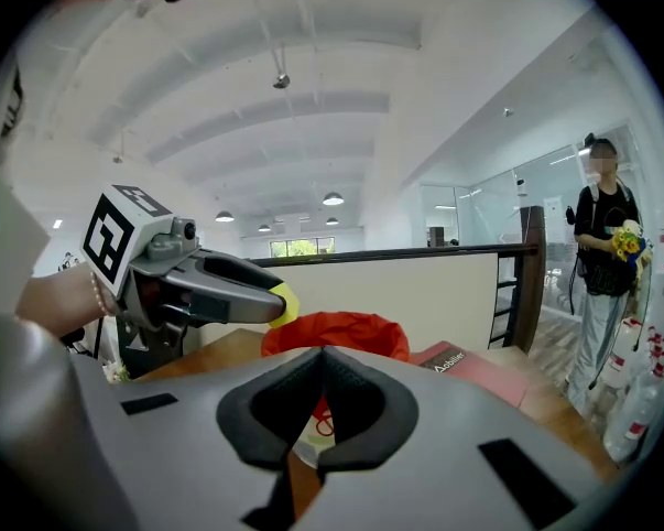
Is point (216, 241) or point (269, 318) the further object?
point (216, 241)

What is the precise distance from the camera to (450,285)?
0.64 m

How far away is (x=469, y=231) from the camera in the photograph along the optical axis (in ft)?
10.39

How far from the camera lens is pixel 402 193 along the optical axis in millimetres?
3032

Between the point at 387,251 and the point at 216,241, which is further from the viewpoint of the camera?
the point at 216,241

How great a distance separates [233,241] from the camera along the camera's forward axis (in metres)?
5.17

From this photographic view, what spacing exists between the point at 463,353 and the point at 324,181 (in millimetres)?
4955

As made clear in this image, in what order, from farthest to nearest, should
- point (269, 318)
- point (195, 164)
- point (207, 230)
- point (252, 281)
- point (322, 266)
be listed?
point (207, 230)
point (195, 164)
point (322, 266)
point (252, 281)
point (269, 318)

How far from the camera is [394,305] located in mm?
641

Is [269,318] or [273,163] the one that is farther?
[273,163]

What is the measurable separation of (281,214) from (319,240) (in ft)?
5.22

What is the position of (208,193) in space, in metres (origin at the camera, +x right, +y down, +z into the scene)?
(-3.785, -2.229, 4.134)

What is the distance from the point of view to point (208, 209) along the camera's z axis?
169.61 inches

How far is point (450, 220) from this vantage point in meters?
3.29

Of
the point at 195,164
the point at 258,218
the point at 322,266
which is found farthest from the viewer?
the point at 258,218

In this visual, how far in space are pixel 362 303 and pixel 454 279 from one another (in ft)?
1.39

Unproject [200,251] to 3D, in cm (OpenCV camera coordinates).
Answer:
(-14.5, -1.5, 15.4)

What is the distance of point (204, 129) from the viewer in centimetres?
214.2

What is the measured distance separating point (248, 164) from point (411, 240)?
4.14 metres

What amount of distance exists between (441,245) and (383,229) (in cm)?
205.1

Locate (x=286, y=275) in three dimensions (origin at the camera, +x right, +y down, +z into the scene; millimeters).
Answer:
(-174, 41, 626)

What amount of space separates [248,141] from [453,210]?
15.632 ft

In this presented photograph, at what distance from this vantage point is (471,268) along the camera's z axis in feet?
2.09
